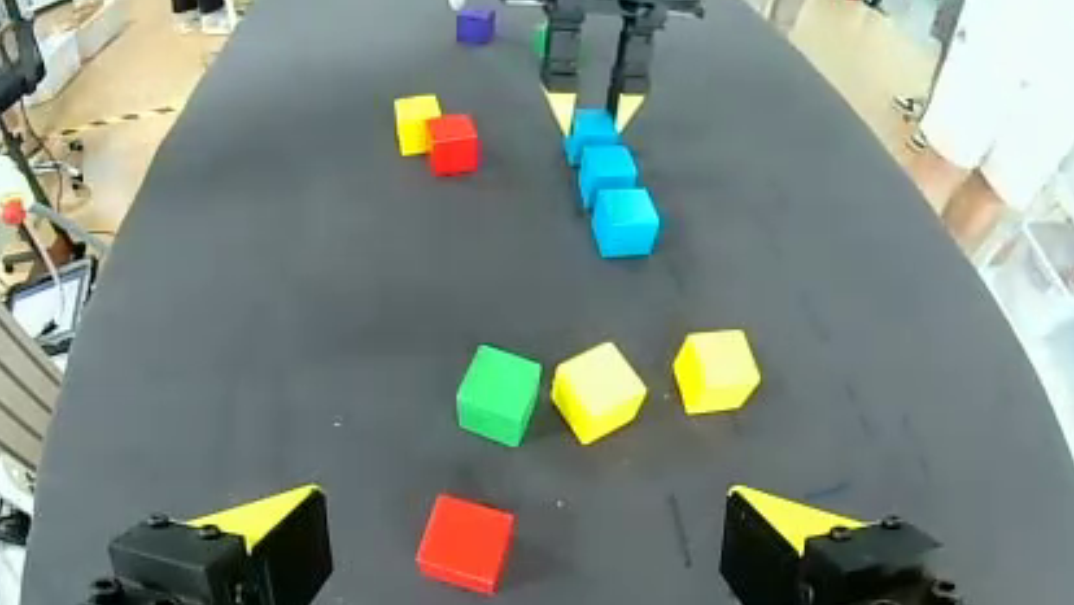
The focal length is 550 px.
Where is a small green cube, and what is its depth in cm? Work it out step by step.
Pixel: (496, 393)
Opposite edges: (482, 435), (515, 353)
Size in pixels = √((515 - 482)² + (435 - 353)²) = 88 px
Actual size ≈ 4.0 cm
Depth = focal length · actual size / size in pixels = 550 · 4.0 / 88 = 25.0 cm
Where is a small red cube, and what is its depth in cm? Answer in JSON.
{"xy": [468, 543], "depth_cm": 19.0}
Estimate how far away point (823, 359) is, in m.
0.296
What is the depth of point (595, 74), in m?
0.474
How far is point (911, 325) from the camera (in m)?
0.319
